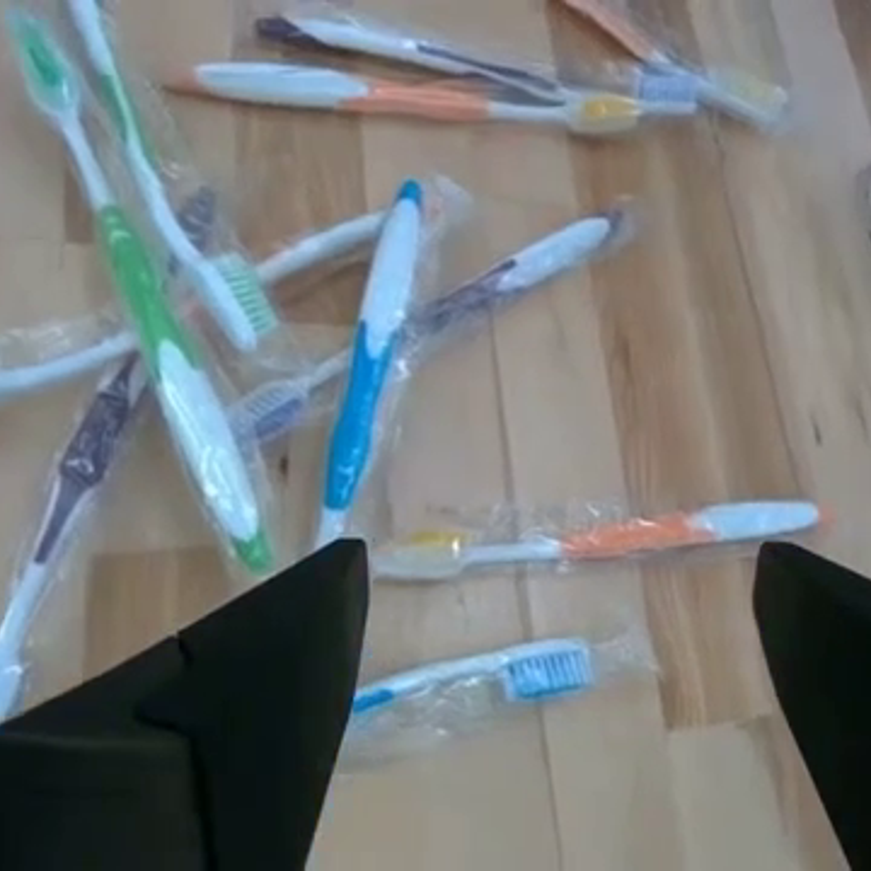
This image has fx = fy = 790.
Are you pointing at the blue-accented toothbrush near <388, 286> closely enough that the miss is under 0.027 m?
no
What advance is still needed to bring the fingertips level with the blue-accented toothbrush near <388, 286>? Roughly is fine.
about 6 in
